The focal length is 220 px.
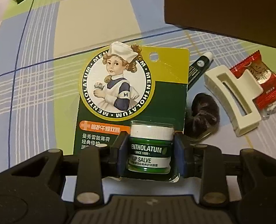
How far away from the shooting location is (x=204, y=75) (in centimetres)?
24.9

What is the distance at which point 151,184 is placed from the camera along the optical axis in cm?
21.4

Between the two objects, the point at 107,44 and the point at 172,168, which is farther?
the point at 107,44

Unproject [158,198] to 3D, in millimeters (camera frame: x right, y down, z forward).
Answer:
(6, 28, 64)

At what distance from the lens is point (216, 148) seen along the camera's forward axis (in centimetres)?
9.7

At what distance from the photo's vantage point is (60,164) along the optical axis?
0.091 metres

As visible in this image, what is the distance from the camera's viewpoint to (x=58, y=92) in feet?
0.920

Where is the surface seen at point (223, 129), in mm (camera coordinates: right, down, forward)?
(98, 22, 235)

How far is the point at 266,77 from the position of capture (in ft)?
0.709

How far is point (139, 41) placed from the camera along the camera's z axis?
0.313 m

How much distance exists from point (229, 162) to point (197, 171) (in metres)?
0.016

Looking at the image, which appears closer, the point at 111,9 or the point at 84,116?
the point at 84,116

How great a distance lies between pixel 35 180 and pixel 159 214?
44 mm

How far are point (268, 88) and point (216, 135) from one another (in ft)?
0.273

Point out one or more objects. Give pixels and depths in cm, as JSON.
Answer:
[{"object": "green-and-white tube", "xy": [199, 67], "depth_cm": 26.6}, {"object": "red sachet", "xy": [261, 79], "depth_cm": 21.9}, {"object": "lip salve card", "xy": [134, 85], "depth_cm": 16.6}, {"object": "dark scrunchie", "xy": [204, 113], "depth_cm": 21.3}, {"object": "brown box", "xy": [242, 6], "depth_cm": 24.5}, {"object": "checked counter", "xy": [46, 23], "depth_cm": 35.2}]

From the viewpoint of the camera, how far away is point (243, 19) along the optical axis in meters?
0.264

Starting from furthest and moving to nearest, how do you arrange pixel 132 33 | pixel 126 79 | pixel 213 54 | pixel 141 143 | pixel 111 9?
pixel 111 9 → pixel 132 33 → pixel 213 54 → pixel 126 79 → pixel 141 143

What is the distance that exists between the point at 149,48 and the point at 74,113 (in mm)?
142
